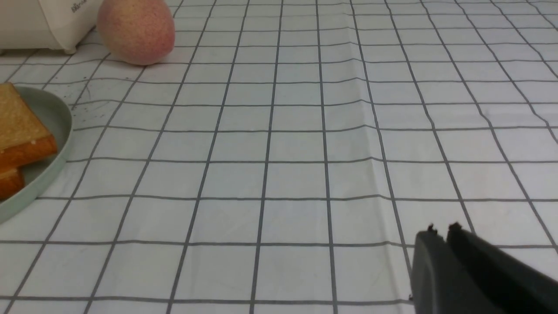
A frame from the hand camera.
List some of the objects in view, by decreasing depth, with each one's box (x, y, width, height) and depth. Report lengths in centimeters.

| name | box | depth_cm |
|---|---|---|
| pink peach | [97, 0, 78, 65] | 38.8 |
| green plate | [0, 85, 73, 138] | 35.6 |
| toasted bread slice | [0, 82, 58, 87] | 28.9 |
| toasted bread slice | [0, 168, 25, 32] | 28.1 |

